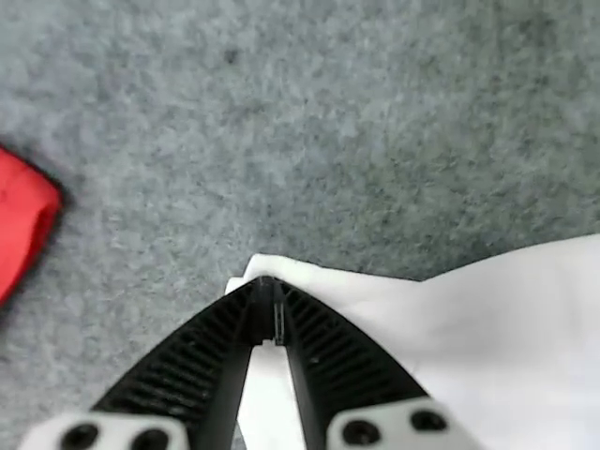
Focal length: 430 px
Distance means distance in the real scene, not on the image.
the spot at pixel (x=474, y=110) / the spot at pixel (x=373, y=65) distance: 1.1 inches
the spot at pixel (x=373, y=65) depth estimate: 4.2 inches
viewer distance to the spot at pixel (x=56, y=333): 5.2 inches
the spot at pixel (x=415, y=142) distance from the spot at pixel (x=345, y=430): 2.9 inches
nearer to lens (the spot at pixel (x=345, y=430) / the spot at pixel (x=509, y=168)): the spot at pixel (x=345, y=430)
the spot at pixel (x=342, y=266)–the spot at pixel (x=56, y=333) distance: 3.5 inches
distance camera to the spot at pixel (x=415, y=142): 4.4 inches
